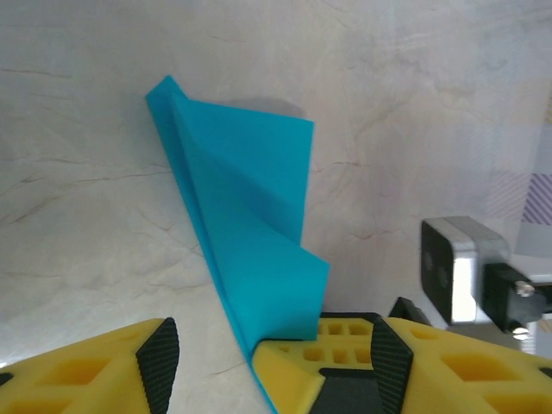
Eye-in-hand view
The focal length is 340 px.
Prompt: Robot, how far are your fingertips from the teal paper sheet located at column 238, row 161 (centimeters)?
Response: 8.0

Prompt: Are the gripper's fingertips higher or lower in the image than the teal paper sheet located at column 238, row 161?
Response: lower

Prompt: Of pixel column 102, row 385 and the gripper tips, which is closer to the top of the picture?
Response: the gripper tips

